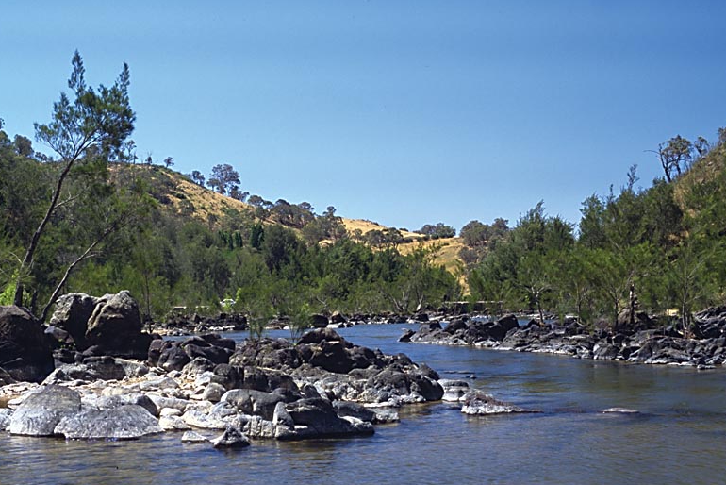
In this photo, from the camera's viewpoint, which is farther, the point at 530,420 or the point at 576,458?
the point at 530,420

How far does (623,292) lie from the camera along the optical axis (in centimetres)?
5137

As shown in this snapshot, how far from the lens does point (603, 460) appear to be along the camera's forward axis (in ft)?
59.5

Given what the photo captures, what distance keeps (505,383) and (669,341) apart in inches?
576

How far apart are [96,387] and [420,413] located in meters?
11.2

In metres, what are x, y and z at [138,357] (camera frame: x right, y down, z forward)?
(-9.86, 5.03, 34.53)

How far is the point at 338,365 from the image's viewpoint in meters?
32.3

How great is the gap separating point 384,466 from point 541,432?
20.5 ft

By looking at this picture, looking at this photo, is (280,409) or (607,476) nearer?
(607,476)

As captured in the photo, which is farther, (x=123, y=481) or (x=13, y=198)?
(x=13, y=198)

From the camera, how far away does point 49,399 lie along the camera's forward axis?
20953 millimetres

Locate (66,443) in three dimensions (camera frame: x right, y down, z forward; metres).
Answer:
(-7.06, 4.79, 18.75)

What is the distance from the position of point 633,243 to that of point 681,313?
2432 centimetres

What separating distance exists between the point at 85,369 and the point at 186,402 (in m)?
8.43

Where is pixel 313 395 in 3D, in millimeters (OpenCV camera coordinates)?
(-1460, 4519, 23219)

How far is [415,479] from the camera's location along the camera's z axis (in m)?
16.4

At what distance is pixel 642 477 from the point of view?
16.6 m

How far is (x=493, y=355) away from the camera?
4937 cm

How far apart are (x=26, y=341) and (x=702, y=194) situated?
6738cm

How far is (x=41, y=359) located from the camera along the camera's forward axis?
29375mm

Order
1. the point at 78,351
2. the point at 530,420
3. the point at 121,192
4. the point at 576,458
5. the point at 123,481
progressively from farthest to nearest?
the point at 121,192 > the point at 78,351 > the point at 530,420 > the point at 576,458 > the point at 123,481

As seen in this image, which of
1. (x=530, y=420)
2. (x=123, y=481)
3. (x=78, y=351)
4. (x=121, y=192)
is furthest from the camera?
(x=121, y=192)

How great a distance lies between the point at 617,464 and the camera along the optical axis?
17750mm
